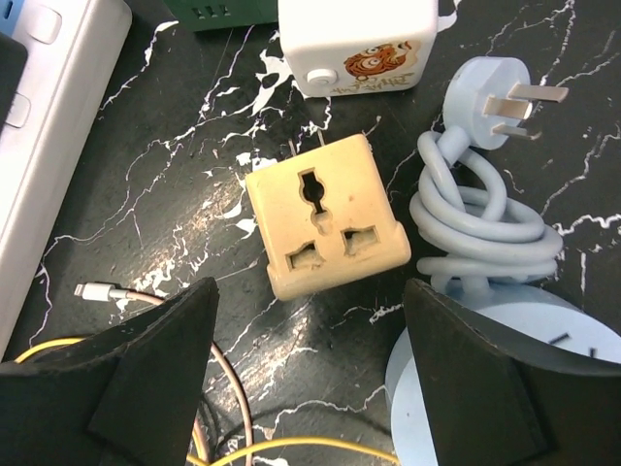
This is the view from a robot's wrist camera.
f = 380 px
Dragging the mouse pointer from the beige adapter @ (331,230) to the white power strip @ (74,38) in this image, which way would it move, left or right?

left

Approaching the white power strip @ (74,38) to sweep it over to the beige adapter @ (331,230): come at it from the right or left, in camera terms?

left

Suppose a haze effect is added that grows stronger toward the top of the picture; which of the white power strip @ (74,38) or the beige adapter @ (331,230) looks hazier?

the white power strip

